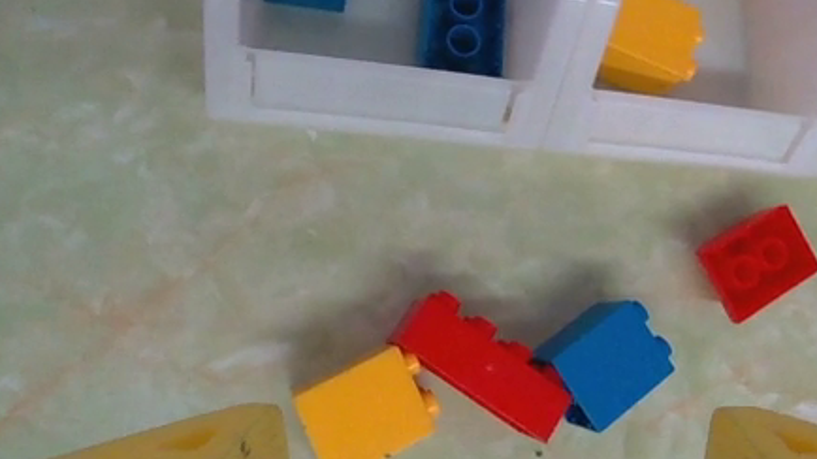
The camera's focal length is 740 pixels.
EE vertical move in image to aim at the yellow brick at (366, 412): down
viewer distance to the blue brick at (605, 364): 269mm
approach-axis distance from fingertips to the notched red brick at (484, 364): 123mm
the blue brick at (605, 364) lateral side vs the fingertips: right
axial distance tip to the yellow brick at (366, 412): 104mm
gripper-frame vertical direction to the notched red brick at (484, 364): down
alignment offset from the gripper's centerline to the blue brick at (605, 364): right by 39mm; down by 122mm
